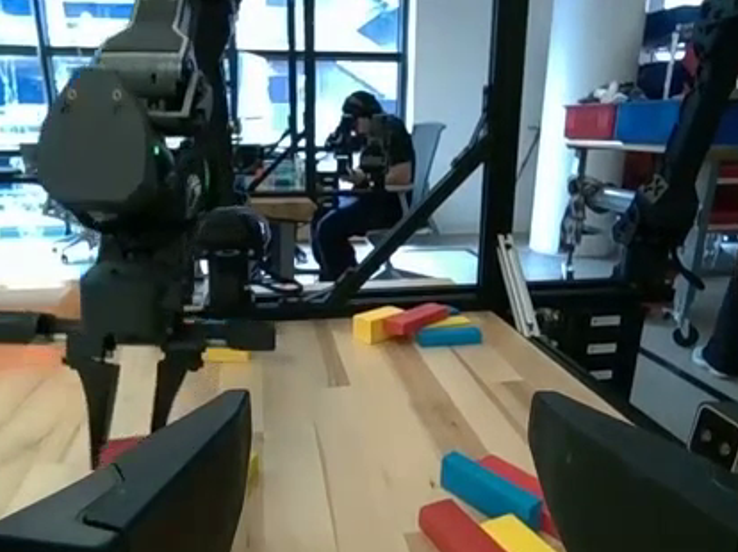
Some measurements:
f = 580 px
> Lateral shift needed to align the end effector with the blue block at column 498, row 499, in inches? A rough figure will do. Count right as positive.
+4
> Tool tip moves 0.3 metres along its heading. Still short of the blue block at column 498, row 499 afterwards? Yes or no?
no
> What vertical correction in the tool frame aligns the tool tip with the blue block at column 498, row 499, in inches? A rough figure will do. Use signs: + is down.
+7
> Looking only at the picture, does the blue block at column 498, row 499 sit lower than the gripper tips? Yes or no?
yes
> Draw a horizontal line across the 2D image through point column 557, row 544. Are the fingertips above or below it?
above
